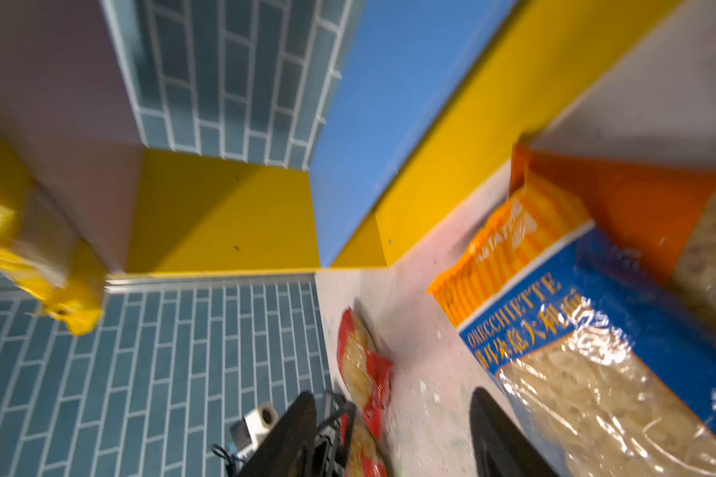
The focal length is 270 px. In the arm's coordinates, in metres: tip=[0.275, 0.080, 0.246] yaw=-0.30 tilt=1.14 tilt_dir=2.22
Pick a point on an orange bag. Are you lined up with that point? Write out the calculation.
Orange bag: at (644, 206)
Going straight down, the gripper lands at: (594, 344)
Offset right in the image: about 0.020 m
Offset up in the image: about 0.083 m
Image right, in the arm's axes = (cos(yaw), sin(yaw)) = (cos(-0.30), sin(-0.30)) = (0.955, -0.296)
Image up, in the arm's axes = (-sin(yaw), cos(yaw)) = (0.296, 0.955)
Move = offset right * image right + offset up * image up = 0.020 * (0.955, -0.296) + 0.083 * (0.296, 0.955) = (0.044, 0.073) m
Target = tip + move = (0.275, 0.080) + (0.044, 0.073) = (0.319, 0.153) m
Distance to move = sqrt(0.044^2 + 0.073^2) = 0.085 m
Lined up (within 0.02 m)? 0.085 >= 0.02, so no
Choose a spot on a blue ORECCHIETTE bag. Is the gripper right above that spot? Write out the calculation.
Blue ORECCHIETTE bag: at (599, 350)
Going straight down, the gripper lands at: (594, 344)
Offset right in the image: about 0.001 m
Offset up in the image: about -0.004 m
Image right, in the arm's axes = (cos(yaw), sin(yaw)) = (cos(-0.30), sin(-0.30)) = (0.955, -0.296)
Image up, in the arm's axes = (-sin(yaw), cos(yaw)) = (0.296, 0.955)
Move = offset right * image right + offset up * image up = 0.001 * (0.955, -0.296) + (-0.004) * (0.296, 0.955) = (0.000, -0.004) m
Target = tip + move = (0.275, 0.080) + (0.000, -0.004) = (0.275, 0.076) m
Distance to move = sqrt(0.000^2 + (-0.004)^2) = 0.004 m
Lined up (within 0.02 m)? 0.004 < 0.02, so yes
